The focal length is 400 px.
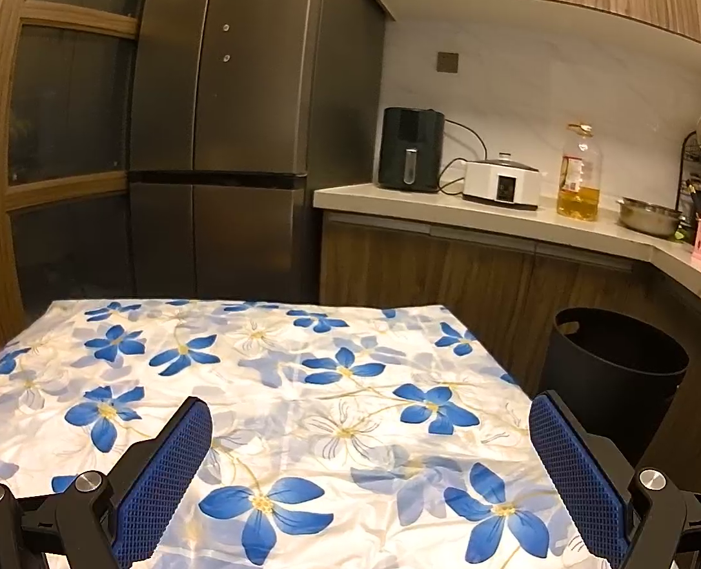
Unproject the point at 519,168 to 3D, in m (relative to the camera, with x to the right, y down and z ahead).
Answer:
(0.536, -0.375, 1.135)

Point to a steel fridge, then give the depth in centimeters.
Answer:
(241, 139), 101.8 centimeters

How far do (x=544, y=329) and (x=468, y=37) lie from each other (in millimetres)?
1174

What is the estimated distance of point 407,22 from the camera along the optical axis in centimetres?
137.3

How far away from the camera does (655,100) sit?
1099 mm

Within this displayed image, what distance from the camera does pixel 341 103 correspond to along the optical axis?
1167 millimetres

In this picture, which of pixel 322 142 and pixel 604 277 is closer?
pixel 604 277

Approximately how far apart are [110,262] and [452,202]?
1.242 metres

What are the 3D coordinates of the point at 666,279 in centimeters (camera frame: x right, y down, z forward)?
(79.2, -1.8, 75.6)

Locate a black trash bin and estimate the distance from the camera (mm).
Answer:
[615, 371], 376 mm

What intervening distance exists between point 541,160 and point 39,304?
1.896 m

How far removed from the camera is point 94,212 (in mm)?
1185

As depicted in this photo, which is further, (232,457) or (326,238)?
(326,238)

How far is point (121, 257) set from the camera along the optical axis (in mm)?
1347

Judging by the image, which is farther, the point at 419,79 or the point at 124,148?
the point at 419,79

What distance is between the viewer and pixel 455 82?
139.1 centimetres

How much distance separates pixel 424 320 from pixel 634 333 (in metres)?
0.376

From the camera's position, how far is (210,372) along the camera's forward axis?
44.4cm

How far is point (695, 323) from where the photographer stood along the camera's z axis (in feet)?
1.908
